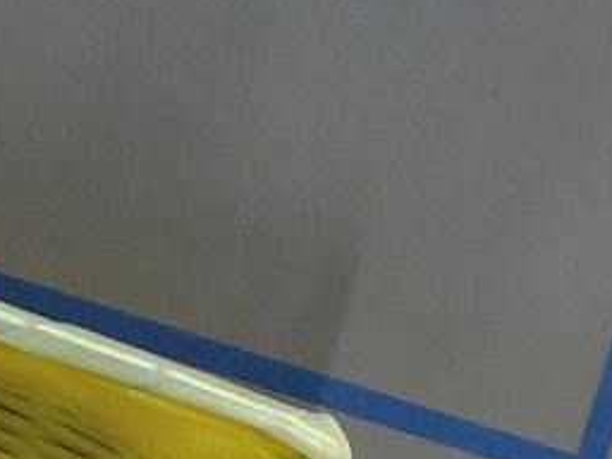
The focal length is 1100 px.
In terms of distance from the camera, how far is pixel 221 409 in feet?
0.90

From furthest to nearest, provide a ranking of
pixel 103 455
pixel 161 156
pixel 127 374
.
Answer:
pixel 161 156
pixel 103 455
pixel 127 374

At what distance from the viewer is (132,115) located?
1.161 feet

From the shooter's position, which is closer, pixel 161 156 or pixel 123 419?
pixel 123 419

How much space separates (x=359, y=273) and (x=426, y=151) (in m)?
0.05

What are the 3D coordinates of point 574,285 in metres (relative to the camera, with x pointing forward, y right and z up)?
(0.364, 0.088, -0.018)

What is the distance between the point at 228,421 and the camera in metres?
0.28

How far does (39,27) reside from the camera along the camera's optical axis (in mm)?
353

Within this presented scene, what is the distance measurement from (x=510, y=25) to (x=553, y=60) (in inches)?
0.73

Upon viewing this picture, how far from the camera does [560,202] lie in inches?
14.38

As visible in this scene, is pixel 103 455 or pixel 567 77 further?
pixel 567 77

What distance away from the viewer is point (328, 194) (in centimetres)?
35.8

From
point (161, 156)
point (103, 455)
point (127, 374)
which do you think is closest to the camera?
point (127, 374)

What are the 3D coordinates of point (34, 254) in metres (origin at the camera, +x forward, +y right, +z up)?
(0.347, -0.086, -0.008)

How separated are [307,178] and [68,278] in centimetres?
8.3

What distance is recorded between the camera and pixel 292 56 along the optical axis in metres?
0.36

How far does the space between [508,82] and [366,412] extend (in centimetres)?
11.8

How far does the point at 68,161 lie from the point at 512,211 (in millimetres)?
145

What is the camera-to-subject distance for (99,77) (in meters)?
0.35

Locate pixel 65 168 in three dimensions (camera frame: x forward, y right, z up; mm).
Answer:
(350, -77, 19)

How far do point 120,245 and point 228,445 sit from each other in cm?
8.8

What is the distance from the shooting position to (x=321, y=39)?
362mm

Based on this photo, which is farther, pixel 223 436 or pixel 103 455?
pixel 103 455
